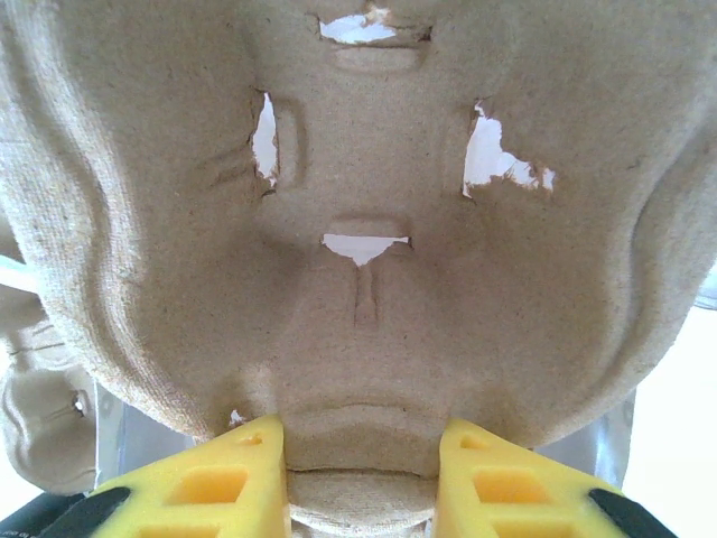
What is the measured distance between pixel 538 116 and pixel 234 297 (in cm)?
7.3

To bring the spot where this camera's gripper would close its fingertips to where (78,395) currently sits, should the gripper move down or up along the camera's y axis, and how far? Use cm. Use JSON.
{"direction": "down", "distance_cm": 6.0}

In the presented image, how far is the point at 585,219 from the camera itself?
0.253 feet

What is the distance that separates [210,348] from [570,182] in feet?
0.247

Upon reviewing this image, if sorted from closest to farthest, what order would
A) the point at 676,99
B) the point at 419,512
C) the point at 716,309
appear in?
the point at 676,99
the point at 419,512
the point at 716,309

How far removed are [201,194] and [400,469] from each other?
6.5cm

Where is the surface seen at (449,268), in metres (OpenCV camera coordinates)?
(0.025, -0.001, 0.118)

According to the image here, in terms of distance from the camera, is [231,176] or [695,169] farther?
[231,176]

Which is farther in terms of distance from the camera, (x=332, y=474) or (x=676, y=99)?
(x=332, y=474)

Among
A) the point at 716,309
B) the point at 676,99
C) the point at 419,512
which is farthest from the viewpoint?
the point at 716,309

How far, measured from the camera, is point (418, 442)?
80 millimetres

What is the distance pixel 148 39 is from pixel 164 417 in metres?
0.065

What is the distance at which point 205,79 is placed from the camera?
83mm

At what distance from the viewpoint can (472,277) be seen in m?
0.110

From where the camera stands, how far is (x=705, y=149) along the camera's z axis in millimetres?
62

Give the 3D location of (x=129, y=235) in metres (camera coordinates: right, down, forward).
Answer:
(-0.037, -0.006, 0.070)

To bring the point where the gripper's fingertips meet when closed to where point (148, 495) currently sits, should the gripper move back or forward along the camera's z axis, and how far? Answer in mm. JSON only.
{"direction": "back", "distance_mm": 31}

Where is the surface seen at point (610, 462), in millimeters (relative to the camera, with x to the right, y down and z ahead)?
(106, 80, 183)

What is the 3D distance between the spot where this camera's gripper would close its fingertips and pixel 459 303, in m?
0.040

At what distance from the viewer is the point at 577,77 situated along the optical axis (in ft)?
0.243

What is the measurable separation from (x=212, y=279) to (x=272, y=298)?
1.6cm

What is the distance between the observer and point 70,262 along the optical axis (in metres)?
0.067

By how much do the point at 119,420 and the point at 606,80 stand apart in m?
0.210

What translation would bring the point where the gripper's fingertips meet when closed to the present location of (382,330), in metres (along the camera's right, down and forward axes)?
(0.005, -0.023, 0.004)

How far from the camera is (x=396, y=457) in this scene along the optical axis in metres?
0.081

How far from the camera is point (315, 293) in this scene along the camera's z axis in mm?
108
